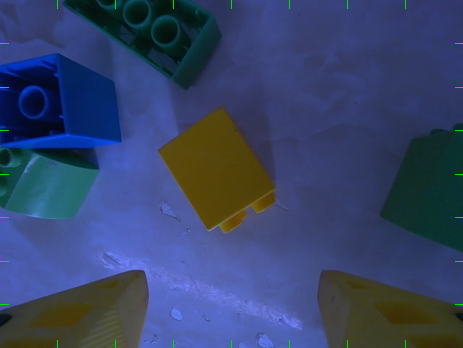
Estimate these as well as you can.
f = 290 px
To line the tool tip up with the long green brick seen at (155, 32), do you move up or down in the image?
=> up
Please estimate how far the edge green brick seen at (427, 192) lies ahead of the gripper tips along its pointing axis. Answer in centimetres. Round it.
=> 2
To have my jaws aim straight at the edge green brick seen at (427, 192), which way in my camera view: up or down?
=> up
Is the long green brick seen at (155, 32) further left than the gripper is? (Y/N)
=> Y
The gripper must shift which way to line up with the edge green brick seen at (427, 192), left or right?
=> right
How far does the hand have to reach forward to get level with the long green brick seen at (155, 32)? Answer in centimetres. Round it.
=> 7
